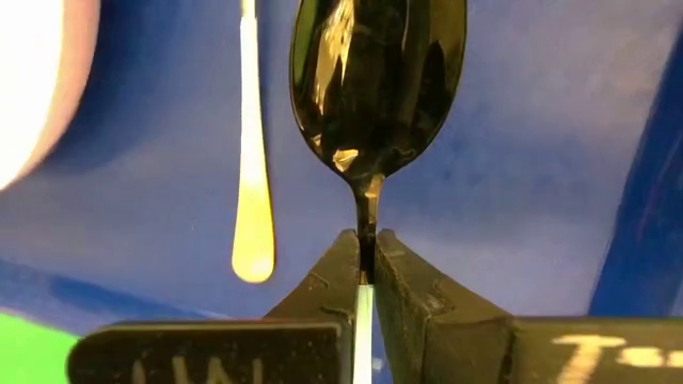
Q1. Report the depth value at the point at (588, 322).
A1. 3.5 centimetres

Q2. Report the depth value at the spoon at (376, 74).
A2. 9.2 centimetres

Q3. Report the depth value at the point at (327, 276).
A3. 7.3 centimetres

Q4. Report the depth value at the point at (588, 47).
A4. 10.5 centimetres

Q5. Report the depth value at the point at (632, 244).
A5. 11.3 centimetres

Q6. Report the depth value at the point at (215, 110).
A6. 15.6 centimetres

